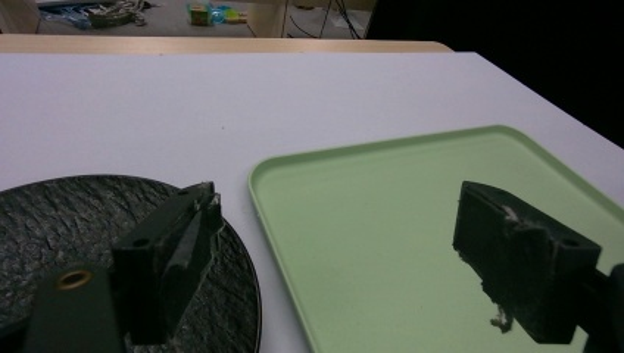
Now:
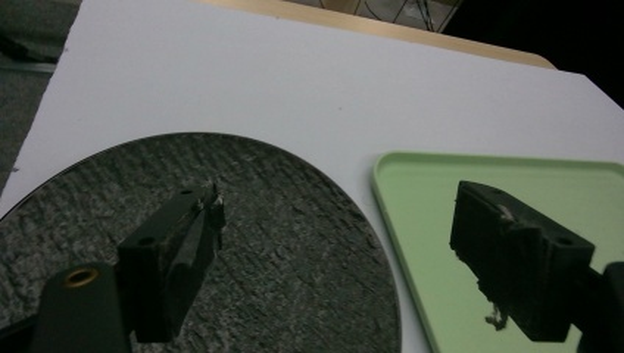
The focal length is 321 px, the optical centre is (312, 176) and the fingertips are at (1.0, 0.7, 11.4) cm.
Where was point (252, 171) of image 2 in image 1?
[114, 205]
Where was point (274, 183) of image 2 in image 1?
[139, 212]
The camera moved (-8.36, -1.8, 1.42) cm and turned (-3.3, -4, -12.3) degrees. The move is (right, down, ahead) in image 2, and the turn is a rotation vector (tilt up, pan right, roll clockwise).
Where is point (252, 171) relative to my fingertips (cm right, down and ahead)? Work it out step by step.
Same point in image 1: (114, 205)
Lens distortion: small
Without the rotation = (114, 205) rotated by (3.3, 4, 12.3) degrees = (144, 147)
Parallax in x = 144 - 252 = -108 px
Pixels from centre = 144 - 312 = -168 px
Depth = (focal length × move right - pixels from centre × move ahead) / parallax = (321 × (-8.36) - (-168) × 1.42) / (-108) = (-2683.56 - (-238.56)) / (-108) = -2445 / (-108) = 22.6 cm
Right of the camera = (x - centre x) × depth / focal length = (252 - 312) × 22.6 / 321 = -4.2 cm
Down from the camera = (y - centre y) × depth / focal length = (171 - 176) × 22.6 / 321 = -0.4 cm
Offset = (right, down, depth) - fingertips = (-4.2, -0.4, 22.6) - (1.0, 0.7, 11.4) = (-5.2, -1.1, 11.2) cm
Between the fingers? no
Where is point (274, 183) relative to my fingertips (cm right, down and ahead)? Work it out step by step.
Same point in image 1: (139, 212)
Lens distortion: small
Without the rotation = (139, 212) rotated by (3.3, 4, 12.3) degrees = (165, 159)
Parallax in x = 165 - 274 = -109 px
Pixels from centre = 165 - 312 = -147 px
Depth = (focal length × move right - pixels from centre × move ahead) / parallax = (321 × (-8.36) - (-147) × 1.42) / (-109) = (-2683.56 - (-208.74)) / (-109) = -2474.82 / (-109) = 22.7 cm
Right of the camera = (x - centre x) × depth / focal length = (274 - 312) × 22.7 / 321 = -2.7 cm
Down from the camera = (y - centre y) × depth / focal length = (183 - 176) × 22.7 / 321 = 0.5 cm
Offset = (right, down, depth) - fingertips = (-2.7, 0.5, 22.7) - (1.0, 0.7, 11.4) = (-3.7, -0.2, 11.3) cm
Between the fingers? no
